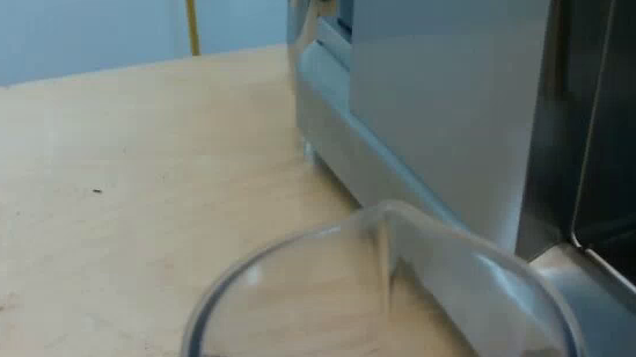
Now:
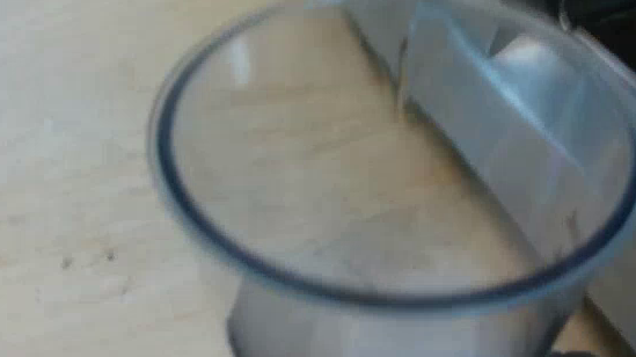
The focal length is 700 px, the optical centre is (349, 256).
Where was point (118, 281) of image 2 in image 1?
out of view
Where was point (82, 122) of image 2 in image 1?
[122, 320]
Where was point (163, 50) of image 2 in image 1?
[201, 248]
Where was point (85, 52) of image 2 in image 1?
[128, 251]
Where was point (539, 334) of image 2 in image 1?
out of view
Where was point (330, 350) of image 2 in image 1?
out of view
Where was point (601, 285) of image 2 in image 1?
out of view
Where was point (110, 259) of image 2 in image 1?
out of view
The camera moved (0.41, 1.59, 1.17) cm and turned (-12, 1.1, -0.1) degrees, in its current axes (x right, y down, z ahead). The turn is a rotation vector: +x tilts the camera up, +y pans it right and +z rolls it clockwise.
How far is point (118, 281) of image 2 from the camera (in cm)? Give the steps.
Match in image 1: out of view, so can't triangulate
Depth ≈ 20.5 cm
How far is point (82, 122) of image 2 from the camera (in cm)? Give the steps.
Match in image 1: (122, 320)
Lens distortion: small
With the camera's turn undone = (122, 320) rotated by (12, -1.1, 0.1) degrees = (106, 172)
Disparity in y = 172 - 122 = 50 px
Pixels from centre = 172 - 256 = -84 px
Depth = (focal length * move down - pixels from centre * move ahead) / disparity = (700 * 1.59 - (-84) * 1.17) / 50 = (1113 - (-98.28)) / 50 = 1211.28 / 50 = 24.2 cm
